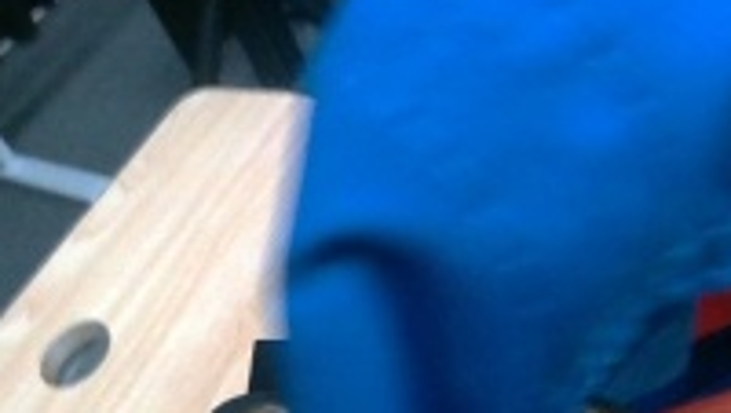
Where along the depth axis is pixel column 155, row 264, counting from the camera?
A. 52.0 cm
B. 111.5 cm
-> A. 52.0 cm
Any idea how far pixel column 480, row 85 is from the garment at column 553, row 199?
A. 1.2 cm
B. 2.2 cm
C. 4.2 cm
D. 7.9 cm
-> A. 1.2 cm
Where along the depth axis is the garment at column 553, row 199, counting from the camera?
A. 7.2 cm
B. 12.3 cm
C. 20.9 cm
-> A. 7.2 cm
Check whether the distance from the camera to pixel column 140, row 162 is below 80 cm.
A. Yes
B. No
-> A. Yes
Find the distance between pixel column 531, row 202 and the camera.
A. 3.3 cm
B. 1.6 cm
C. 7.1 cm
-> C. 7.1 cm
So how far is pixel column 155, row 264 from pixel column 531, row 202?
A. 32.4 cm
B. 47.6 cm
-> B. 47.6 cm
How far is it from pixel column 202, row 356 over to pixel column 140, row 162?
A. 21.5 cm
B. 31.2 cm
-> A. 21.5 cm
